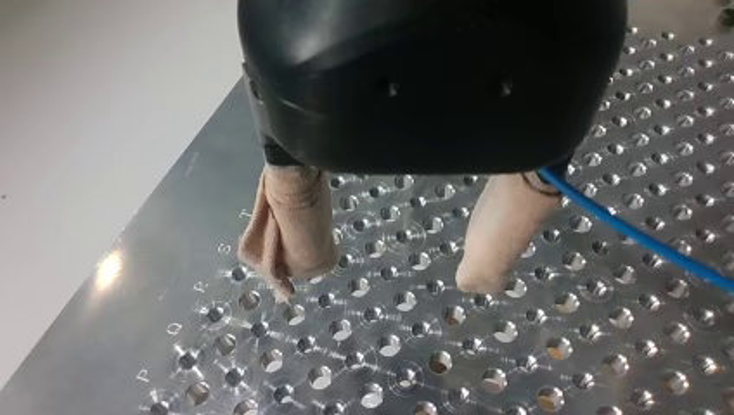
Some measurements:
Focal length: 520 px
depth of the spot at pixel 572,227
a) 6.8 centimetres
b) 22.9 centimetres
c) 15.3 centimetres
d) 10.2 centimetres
b
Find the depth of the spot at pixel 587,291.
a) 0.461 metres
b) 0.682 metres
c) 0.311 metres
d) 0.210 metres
d
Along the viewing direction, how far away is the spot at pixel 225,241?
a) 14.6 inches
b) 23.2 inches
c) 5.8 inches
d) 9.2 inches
d
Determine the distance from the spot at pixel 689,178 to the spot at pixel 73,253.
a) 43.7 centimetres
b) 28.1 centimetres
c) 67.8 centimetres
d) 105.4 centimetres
b
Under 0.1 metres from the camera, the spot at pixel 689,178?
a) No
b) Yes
a
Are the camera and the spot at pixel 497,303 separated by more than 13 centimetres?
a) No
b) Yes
b
